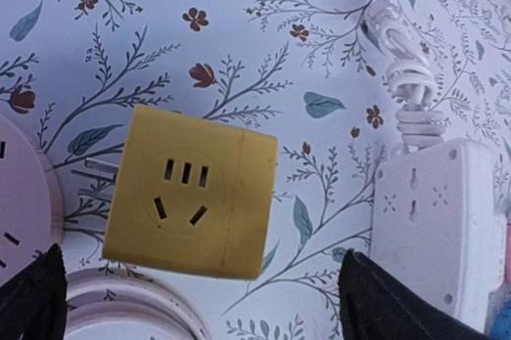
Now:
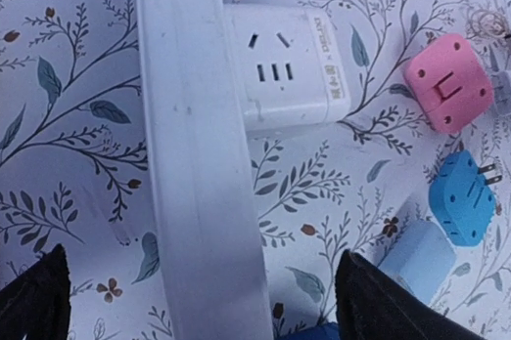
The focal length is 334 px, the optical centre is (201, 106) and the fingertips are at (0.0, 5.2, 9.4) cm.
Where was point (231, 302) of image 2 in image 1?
out of view
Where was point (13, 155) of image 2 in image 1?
[260, 288]
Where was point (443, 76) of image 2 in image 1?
out of view
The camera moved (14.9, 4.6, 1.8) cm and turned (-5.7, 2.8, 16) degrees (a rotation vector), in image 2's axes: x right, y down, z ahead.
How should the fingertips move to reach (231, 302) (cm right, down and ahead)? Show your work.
In image 1: out of view, so can't triangulate
Depth: about 8.4 cm
Right of the camera: about 0.9 cm
Down from the camera: about 5.6 cm
From the fingertips = (right, down, depth) - fingertips = (0.9, 5.6, 8.4) - (0.0, 5.2, 9.4) = (0.9, 0.4, -1.0) cm
Would the fingertips close on that exact spot? yes
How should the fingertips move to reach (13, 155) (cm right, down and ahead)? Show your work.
In image 1: (260, 288)
Lens distortion: too large to triangulate
Depth: about 15.7 cm
Right of the camera: about -10.0 cm
Down from the camera: about 2.6 cm
From the fingertips = (right, down, depth) - fingertips = (-10.0, 2.6, 15.7) - (0.0, 5.2, 9.4) = (-10.0, -2.6, 6.3) cm
Would the fingertips close on that exact spot? no
